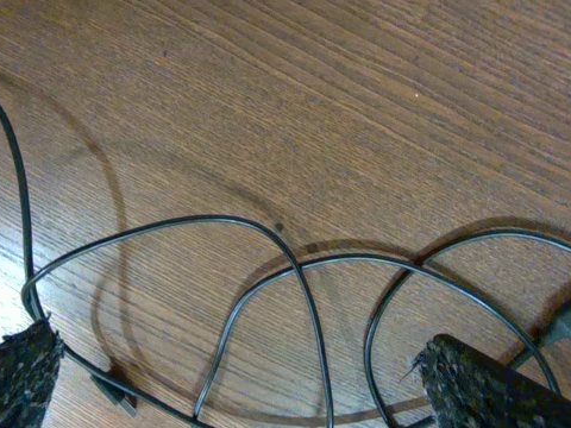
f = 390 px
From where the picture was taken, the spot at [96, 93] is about 20.2 centimetres away.
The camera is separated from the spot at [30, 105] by 20.6 centimetres.
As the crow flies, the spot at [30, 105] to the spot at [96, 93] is 4.2 centimetres.
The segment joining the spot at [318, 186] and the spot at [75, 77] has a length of 14.5 centimetres.
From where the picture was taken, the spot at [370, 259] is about 20.1 centimetres away.
